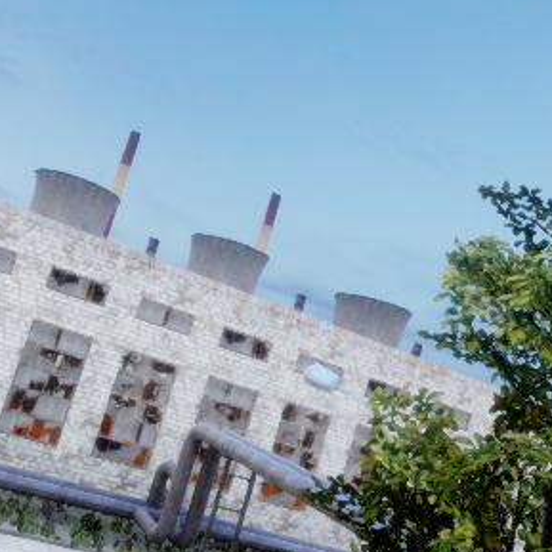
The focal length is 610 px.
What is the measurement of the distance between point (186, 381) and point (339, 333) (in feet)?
28.7

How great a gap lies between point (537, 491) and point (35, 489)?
19008 mm

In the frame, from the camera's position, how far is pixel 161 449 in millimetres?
28677

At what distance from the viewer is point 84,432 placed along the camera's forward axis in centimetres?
2680

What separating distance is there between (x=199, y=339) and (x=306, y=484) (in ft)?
48.6

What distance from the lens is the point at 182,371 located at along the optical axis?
29.3 meters

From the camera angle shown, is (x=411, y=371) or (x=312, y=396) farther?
(x=411, y=371)

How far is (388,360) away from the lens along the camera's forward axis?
3541 centimetres

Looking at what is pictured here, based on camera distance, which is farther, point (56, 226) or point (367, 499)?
point (56, 226)

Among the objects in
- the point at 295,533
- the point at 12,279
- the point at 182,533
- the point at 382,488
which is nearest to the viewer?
the point at 382,488

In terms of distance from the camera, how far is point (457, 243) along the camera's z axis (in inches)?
261

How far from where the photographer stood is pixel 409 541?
20.0 feet

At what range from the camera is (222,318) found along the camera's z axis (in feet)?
99.7

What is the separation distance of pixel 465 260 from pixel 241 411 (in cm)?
4631

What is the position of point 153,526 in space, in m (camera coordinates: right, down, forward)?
(-4.53, 9.09, 21.95)

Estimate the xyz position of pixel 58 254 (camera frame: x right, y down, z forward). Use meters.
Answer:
(-9.88, -0.91, 26.23)

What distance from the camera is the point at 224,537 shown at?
83.3ft

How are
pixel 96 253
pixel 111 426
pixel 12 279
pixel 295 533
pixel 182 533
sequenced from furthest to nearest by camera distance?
pixel 111 426
pixel 295 533
pixel 96 253
pixel 12 279
pixel 182 533

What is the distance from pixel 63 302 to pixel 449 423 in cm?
2321

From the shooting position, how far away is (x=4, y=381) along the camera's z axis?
24980 millimetres

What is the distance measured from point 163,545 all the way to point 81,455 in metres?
5.48

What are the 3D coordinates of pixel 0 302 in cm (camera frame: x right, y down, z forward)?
(-1203, 123, 2492)

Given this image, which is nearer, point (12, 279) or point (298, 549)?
point (12, 279)
